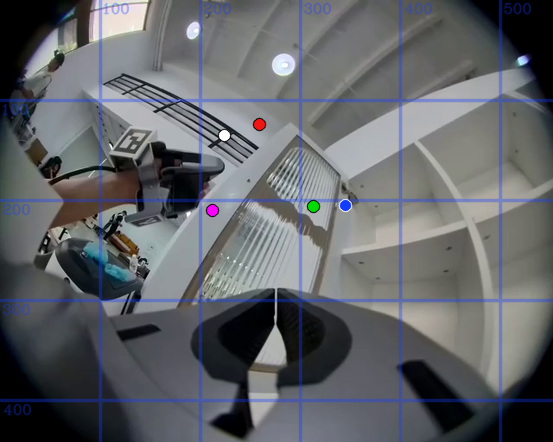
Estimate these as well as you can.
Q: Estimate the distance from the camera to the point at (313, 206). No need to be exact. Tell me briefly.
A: Estimated at 298 mm.
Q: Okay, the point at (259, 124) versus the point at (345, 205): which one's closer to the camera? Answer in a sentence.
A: The point at (345, 205) is closer to the camera.
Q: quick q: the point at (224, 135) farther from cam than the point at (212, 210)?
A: Yes.
